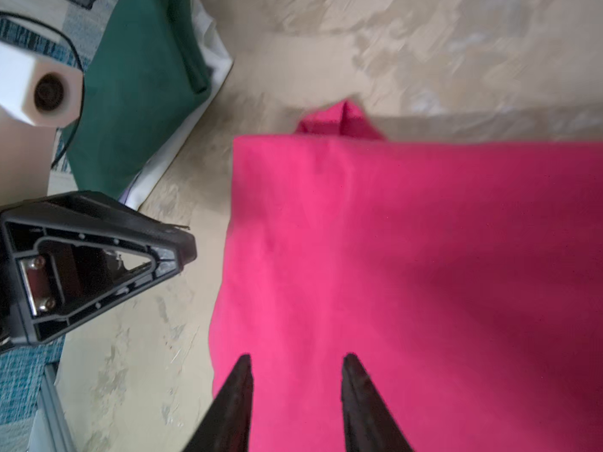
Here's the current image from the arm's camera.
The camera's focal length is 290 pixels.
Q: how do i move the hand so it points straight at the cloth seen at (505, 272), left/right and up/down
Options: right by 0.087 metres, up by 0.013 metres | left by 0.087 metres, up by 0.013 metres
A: right by 0.087 metres, up by 0.013 metres
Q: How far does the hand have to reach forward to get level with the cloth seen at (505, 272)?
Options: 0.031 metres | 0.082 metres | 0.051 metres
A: 0.031 metres
